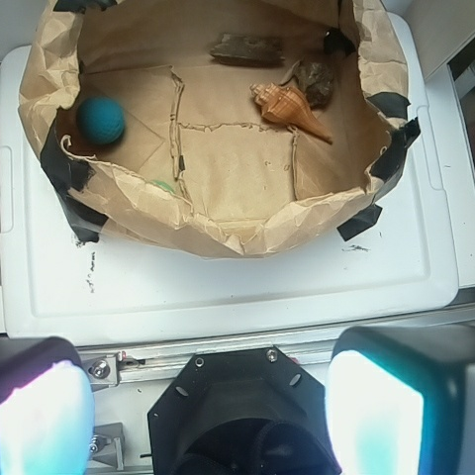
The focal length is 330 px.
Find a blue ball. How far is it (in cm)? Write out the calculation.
Pixel: (100, 114)
Opposite edges: (77, 121), (124, 121)
Apparent size = 124 - 77 = 47 px
True size: about 3.9 cm
Depth = focal length * true size / apparent size = 330 * 3.9 / 47 = 27.4 cm
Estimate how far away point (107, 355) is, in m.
0.280
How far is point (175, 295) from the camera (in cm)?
29.1
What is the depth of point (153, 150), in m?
0.303
